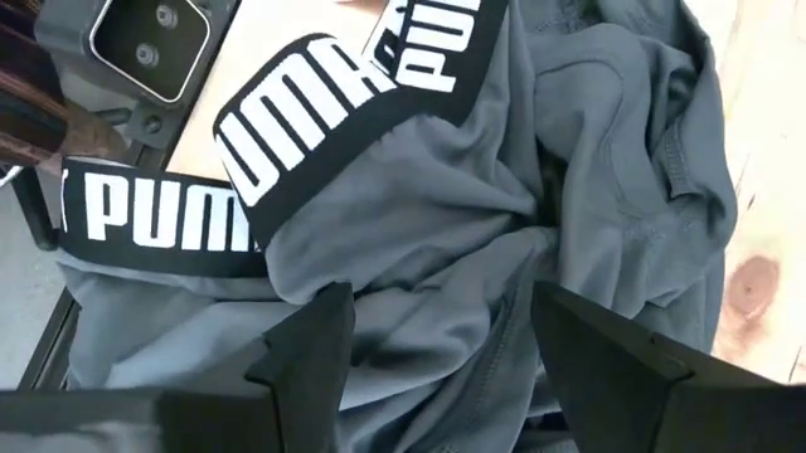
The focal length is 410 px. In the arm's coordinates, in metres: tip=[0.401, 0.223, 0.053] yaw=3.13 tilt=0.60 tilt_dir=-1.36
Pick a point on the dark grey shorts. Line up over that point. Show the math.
Dark grey shorts: at (479, 227)
Spot straight below the gripper: (452, 298)
Error right in the picture ≈ 0.008 m
Error up in the picture ≈ 0.023 m
Picture right, in the arm's axes = (cos(yaw), sin(yaw)) = (cos(3.13), sin(3.13)) = (-1.000, 0.012)
Picture up, in the arm's axes = (-sin(yaw), cos(yaw)) = (-0.012, -1.000)
Move = error right × picture right + error up × picture up = 0.008 × (-1.000, 0.012) + 0.023 × (-0.012, -1.000) = (-0.008, -0.023) m
Goal = tip + move = (0.401, 0.223) + (-0.008, -0.023) = (0.393, 0.200) m
Length of the move = √((-0.008)² + (-0.023)²) = 0.024 m
Already lined up (within 0.02 m)? 0.024 ≥ 0.02, so no
